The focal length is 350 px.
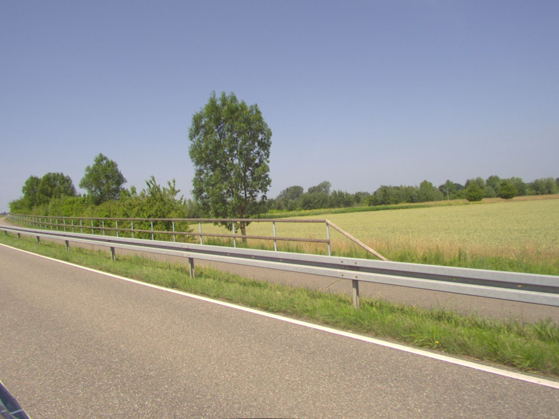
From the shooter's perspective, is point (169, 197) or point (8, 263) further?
point (169, 197)

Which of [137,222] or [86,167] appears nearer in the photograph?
[137,222]

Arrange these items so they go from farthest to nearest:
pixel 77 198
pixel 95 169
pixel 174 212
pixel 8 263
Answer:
pixel 77 198
pixel 95 169
pixel 174 212
pixel 8 263

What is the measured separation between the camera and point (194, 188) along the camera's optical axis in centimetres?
1544

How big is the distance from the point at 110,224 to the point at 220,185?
11968 mm

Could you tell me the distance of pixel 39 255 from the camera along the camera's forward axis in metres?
11.7

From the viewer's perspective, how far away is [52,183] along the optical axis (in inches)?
1371

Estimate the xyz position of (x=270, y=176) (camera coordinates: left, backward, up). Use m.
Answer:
(0.36, -13.73, 1.27)

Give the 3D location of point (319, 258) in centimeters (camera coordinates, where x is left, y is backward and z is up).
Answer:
(-112, -997, -135)

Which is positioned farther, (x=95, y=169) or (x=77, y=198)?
(x=77, y=198)

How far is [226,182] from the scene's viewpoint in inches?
544

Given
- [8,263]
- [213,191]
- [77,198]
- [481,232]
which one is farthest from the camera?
[77,198]

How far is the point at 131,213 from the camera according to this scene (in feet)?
64.4

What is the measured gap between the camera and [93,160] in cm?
2520

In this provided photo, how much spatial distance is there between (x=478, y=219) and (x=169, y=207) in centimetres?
2481

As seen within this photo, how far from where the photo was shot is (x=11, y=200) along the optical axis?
190 ft

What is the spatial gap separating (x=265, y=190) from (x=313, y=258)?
18.5 feet

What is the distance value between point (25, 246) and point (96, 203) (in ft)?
37.1

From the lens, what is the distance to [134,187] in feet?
68.1

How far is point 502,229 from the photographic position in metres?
22.2

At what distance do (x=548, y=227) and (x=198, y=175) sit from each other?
20836 millimetres

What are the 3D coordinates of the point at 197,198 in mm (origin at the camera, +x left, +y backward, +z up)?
(3639, -15369, 483)

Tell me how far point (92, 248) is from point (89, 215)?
1336cm
